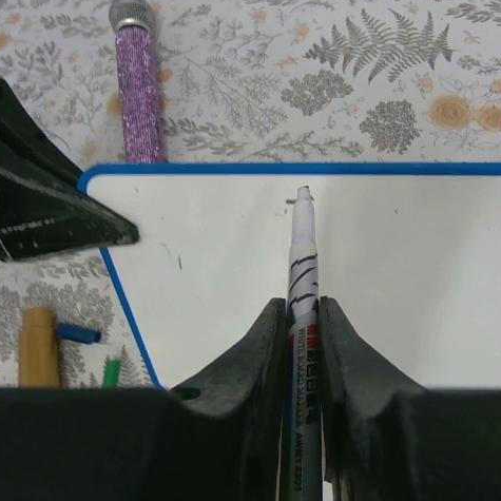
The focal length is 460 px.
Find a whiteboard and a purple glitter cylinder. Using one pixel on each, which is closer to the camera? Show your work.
Whiteboard: pixel (460, 255), depth ≈ 26.2 cm
Purple glitter cylinder: pixel (134, 42), depth ≈ 49.0 cm
Compare the depths: 26.2 < 49.0
Answer: whiteboard
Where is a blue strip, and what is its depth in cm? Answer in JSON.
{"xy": [215, 169], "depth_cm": 25.4}
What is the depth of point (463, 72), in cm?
46.3
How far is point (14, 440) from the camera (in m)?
0.032
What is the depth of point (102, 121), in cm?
51.2
